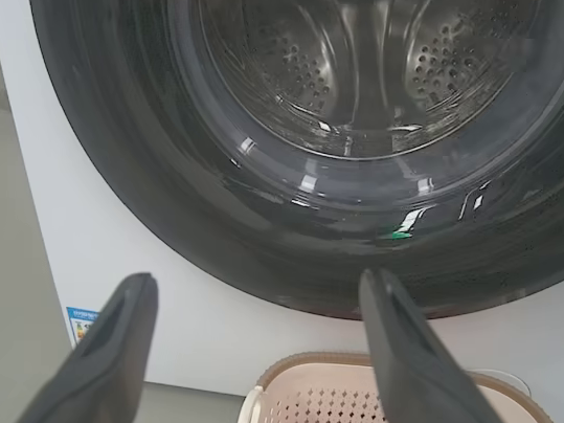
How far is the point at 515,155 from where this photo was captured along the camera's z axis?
1.308 ft

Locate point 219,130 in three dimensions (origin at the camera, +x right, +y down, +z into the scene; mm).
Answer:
(-53, -68, 435)

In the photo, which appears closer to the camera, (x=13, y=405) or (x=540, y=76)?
(x=540, y=76)

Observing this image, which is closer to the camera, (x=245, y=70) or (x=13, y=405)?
(x=245, y=70)

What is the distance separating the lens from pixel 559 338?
49.8cm

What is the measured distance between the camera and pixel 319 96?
0.438 meters

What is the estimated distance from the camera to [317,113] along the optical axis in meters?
0.445

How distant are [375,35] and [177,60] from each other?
15.7 centimetres

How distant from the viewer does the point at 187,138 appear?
41.8 centimetres

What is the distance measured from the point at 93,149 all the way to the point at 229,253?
14.3 centimetres

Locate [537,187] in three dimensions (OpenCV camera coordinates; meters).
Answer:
(0.185, -0.017, 0.379)

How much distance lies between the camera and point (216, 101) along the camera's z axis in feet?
1.411

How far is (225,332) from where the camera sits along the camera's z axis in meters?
0.555

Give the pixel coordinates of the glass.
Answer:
(363, 36)

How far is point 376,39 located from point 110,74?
207mm

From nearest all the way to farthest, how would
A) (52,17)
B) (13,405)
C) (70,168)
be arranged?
(52,17), (70,168), (13,405)

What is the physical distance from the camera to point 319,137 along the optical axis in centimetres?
45.3

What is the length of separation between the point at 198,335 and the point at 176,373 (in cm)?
7.8
